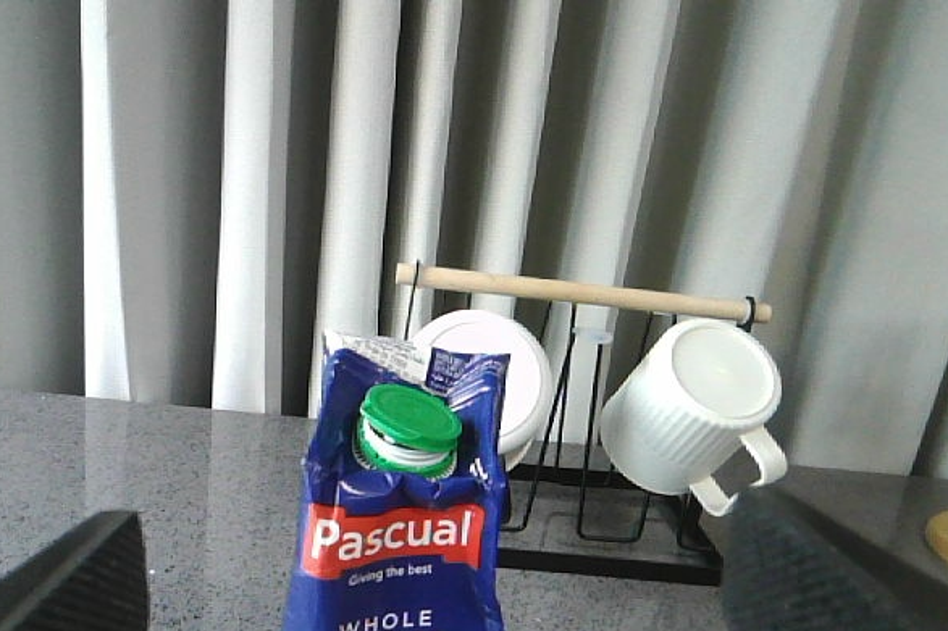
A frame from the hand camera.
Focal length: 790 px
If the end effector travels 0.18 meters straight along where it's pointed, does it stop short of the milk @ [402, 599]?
No

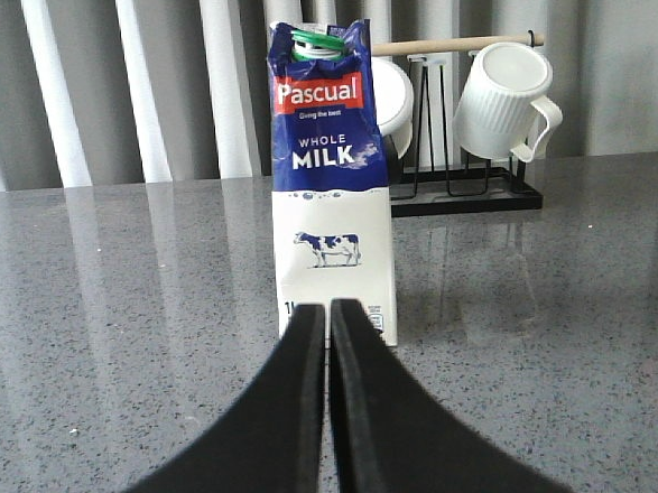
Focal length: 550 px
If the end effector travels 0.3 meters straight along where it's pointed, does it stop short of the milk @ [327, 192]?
No

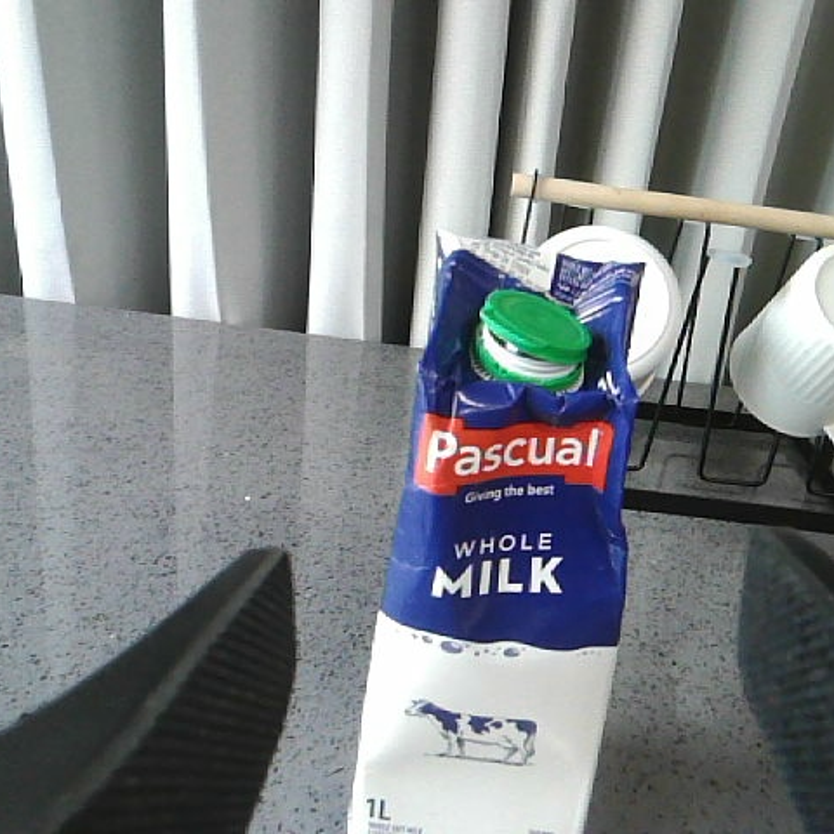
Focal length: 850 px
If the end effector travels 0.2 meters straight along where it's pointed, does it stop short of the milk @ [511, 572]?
No

